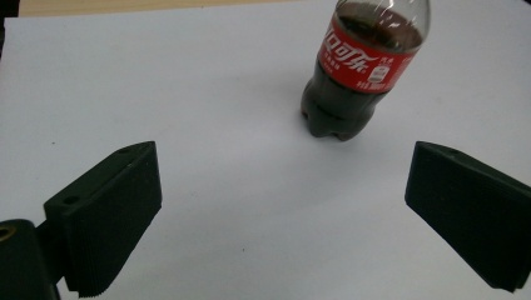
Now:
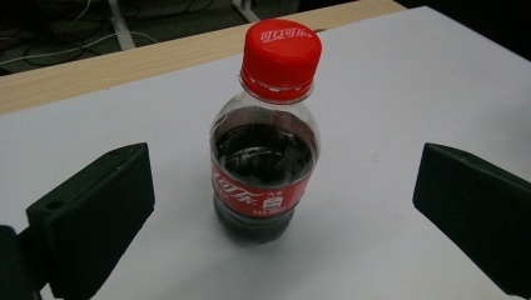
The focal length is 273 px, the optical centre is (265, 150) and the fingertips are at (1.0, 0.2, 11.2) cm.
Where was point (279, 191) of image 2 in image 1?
[391, 58]
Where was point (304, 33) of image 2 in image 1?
out of view
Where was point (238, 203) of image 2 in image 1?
[348, 72]
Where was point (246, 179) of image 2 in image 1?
[367, 42]
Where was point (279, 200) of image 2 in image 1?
[385, 72]
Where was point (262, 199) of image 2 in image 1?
[373, 65]
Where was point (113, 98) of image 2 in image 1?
[208, 14]
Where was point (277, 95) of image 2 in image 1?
out of view
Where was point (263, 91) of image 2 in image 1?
out of view
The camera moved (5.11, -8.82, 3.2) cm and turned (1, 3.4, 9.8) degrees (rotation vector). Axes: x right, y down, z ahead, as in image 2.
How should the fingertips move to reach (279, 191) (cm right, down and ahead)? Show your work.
Same point in image 1: (391, 58)
Lens distortion: small
Without the rotation = (391, 58) rotated by (-1, -3.4, -9.8) degrees = (355, 47)
Parallax in y = 47 - 191 = -144 px
Pixels from centre = 47 - 150 = -103 px
Depth = (focal length * move down - pixels from centre * move ahead) / parallax = (273 * (-8.82) - (-103) * 3.2) / (-144) = (-2407.86 - (-329.6)) / (-144) = -2078.26 / (-144) = 14.4 cm
Right of the camera = (x - centre x) * depth / focal length = (279 - 265) * 14.4 / 273 = 0.7 cm
Down from the camera = (y - centre y) * depth / focal length = (191 - 150) * 14.4 / 273 = 2.2 cm
Offset = (right, down, depth) - fingertips = (0.7, 2.2, 14.4) - (1.0, 0.2, 11.2) = (-0.3, 2.0, 3.2) cm
If I closed now, would that point be between the fingertips? no
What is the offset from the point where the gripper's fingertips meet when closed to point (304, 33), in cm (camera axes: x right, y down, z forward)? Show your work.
Same point in image 1: out of view, so can't triangulate
Estimated depth: about 12.2 cm
Right of the camera = (x - centre x) * depth / focal length = (304 - 265) * 12.2 / 273 = 1.7 cm
Down from the camera = (y - centre y) * depth / focal length = (33 - 150) * 12.2 / 273 = -5.2 cm
Offset = (right, down, depth) - fingertips = (1.7, -5.2, 12.2) - (1.0, 0.2, 11.2) = (0.7, -5.4, 1.0) cm
If I closed now, would that point be between the fingertips? no
